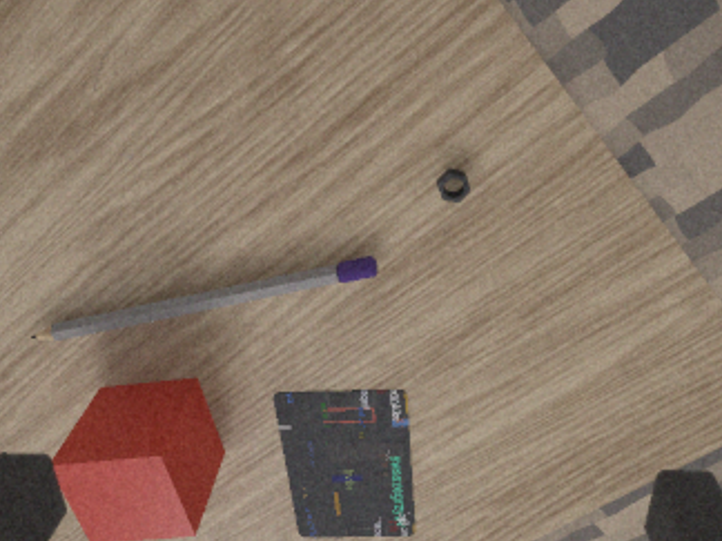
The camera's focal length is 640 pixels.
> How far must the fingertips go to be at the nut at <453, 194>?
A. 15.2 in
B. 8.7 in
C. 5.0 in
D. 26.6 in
C.
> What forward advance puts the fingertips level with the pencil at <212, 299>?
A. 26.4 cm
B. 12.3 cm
B.
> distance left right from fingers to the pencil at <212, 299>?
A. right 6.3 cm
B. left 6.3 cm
B.
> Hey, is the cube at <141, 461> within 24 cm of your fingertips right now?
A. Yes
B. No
A.
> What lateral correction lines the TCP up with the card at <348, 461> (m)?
Left 0.018 m
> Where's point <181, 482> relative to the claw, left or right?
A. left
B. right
A.
